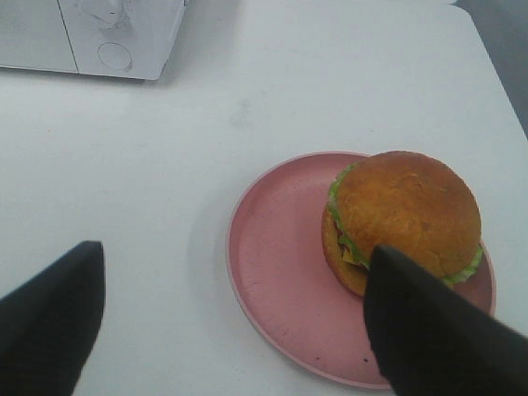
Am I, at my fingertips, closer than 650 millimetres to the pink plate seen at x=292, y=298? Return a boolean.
true

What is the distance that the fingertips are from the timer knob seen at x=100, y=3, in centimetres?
38.2 centimetres

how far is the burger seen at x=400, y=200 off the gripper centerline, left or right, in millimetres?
right 111 millimetres

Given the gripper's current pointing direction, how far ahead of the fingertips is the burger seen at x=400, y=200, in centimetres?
17.9 centimetres

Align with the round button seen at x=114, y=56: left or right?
left

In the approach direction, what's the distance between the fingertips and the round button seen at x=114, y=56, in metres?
0.405 metres

